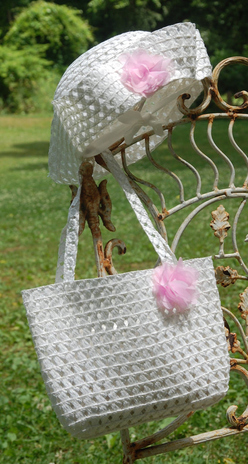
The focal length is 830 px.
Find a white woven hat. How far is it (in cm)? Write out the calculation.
Location: (114, 97)
Edges: (49, 156), (199, 35)
Apparent size = √((199 - 49)² + (156 - 35)²) = 193 px
Actual size ≈ 20.6 cm
Distance from the camera = focal length × actual size / apparent size = 830 × 20.6 / 193 = 88.6 cm
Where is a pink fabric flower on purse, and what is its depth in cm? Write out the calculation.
Location: (175, 286)
Edges: (174, 311), (179, 258)
Apparent size = √((179 - 174)² + (311 - 258)²) = 53 px
Actual size ≈ 5.5 cm
Distance from the camera = focal length × actual size / apparent size = 830 × 5.5 / 53 = 86.1 cm
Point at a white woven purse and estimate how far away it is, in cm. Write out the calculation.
Location: (124, 339)
Edges: (62, 237), (178, 412)
Apparent size = √((178 - 62)² + (412 - 237)²) = 210 px
Actual size ≈ 21.3 cm
Distance from the camera = focal length × actual size / apparent size = 830 × 21.3 / 210 = 84.2 cm
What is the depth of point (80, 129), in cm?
88.8
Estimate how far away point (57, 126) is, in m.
0.928
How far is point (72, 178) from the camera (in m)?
0.958
